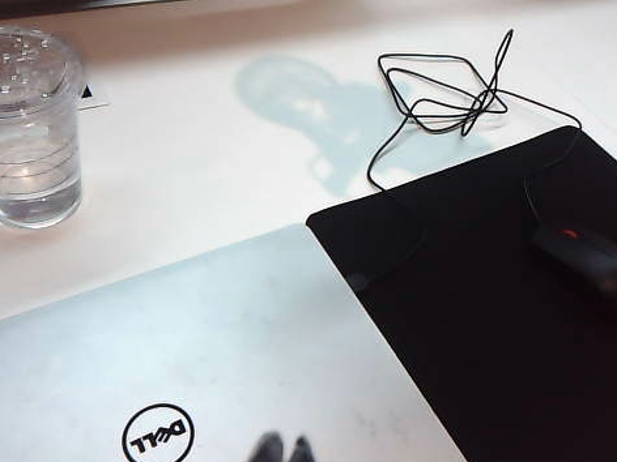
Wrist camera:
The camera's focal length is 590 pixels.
depth of the surface at <184, 210> relative to the surface at <30, 366>, how much more
Tell me briefly.
122mm, approximately.
The surface at <105, 236> is how far from the camera? Tell me briefly.
About 470mm from the camera.
How far into the scene is the surface at <192, 63>, counting from the camera? Answer in a sentence.
The camera is 627mm from the surface at <192, 63>.
